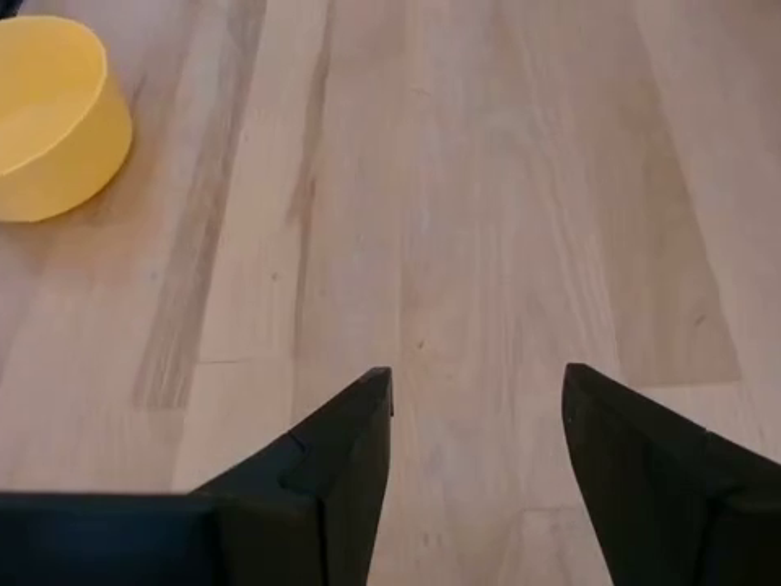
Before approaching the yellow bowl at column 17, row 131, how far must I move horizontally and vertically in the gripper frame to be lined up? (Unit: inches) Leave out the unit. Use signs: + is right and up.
(-9.8, 1.5)
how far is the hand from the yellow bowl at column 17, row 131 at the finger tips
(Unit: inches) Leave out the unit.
13.4
